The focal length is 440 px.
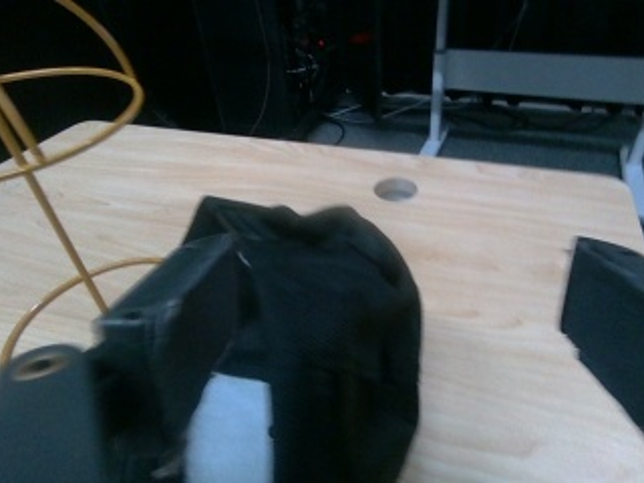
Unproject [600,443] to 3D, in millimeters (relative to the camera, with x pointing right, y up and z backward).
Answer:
(171, -125, -255)

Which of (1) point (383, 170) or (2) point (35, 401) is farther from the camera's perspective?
(1) point (383, 170)

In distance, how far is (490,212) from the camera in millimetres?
447

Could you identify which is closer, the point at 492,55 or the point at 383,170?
the point at 383,170

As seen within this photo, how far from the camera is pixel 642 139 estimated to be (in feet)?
4.797

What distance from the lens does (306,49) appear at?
1.978 metres

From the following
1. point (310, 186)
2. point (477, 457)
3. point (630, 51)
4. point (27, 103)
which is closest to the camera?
point (477, 457)

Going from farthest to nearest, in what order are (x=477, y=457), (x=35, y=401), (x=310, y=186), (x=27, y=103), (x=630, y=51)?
(x=630, y=51), (x=27, y=103), (x=310, y=186), (x=477, y=457), (x=35, y=401)

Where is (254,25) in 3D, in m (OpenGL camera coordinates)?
(-0.230, 0.750, -1.532)

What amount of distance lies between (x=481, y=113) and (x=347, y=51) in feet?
2.312

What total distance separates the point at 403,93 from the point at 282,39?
0.787 metres

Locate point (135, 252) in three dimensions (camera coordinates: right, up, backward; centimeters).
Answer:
(-18.5, -1.1, -45.3)

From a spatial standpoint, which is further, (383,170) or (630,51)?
(630,51)

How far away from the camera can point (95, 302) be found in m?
0.399

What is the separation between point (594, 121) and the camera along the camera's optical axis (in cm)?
187.2

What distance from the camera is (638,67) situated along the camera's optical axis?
1373 millimetres

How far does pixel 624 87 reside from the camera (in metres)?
1.424

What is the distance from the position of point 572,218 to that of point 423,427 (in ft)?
0.919

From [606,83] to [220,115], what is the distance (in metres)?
1.452

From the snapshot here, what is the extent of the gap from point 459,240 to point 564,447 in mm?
206

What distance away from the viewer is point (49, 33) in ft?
4.636

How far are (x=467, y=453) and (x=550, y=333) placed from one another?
121 mm

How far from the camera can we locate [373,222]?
17.87 inches
